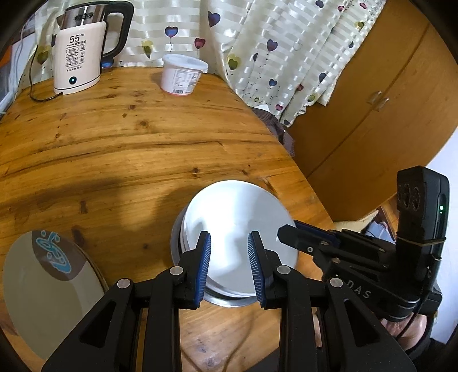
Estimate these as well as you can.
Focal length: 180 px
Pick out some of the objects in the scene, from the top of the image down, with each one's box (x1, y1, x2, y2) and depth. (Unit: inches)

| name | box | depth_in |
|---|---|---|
| white plastic tub | [161, 54, 208, 96] | 12.8 |
| dark brown cloth | [251, 108, 295, 157] | 32.2 |
| gray plate | [170, 207, 257, 308] | 5.3 |

